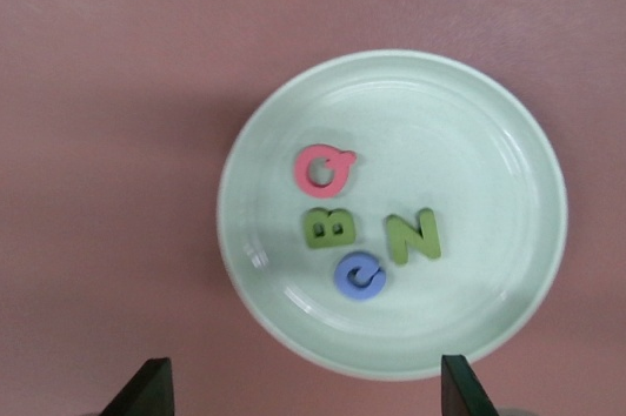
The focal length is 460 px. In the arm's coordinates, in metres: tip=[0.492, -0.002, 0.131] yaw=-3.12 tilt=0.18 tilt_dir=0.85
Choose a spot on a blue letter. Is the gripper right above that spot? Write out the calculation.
Blue letter: pixel (359, 275)
Going straight down, the gripper lands at: (340, 248)
Gap right in the picture ~ 0.012 m
Gap up in the picture ~ -0.020 m
Picture right, in the arm's axes = (cos(yaw), sin(yaw)) = (cos(-3.12), sin(-3.12)) = (-1.000, -0.022)
Picture up, in the arm's axes = (-sin(yaw), cos(yaw)) = (0.022, -1.000)
Move = gap right * picture right + gap up * picture up = 0.012 * (-1.000, -0.022) + (-0.020) * (0.022, -1.000) = (-0.012, 0.020) m
Target = tip + move = (0.492, -0.002) + (-0.012, 0.020) = (0.480, 0.018) m
Length of the move = sqrt((-0.012)**2 + 0.020**2) = 0.023 m
Lined up (within 0.02 m)? 0.023 >= 0.02, so no
